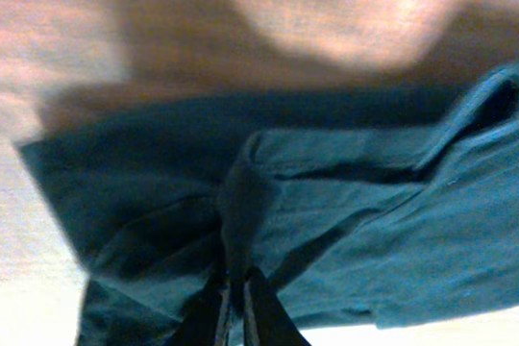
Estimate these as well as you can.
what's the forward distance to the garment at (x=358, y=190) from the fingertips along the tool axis Depth-wise, along the approach, the garment at (x=358, y=190) lies in front of the fingers by 5.9 centimetres.
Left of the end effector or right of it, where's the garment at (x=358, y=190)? To reach the garment at (x=358, y=190), the hand has to go right.
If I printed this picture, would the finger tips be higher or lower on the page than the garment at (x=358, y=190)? In the picture, the finger tips appear lower than the garment at (x=358, y=190).
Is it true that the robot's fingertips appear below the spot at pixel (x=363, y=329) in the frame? No.
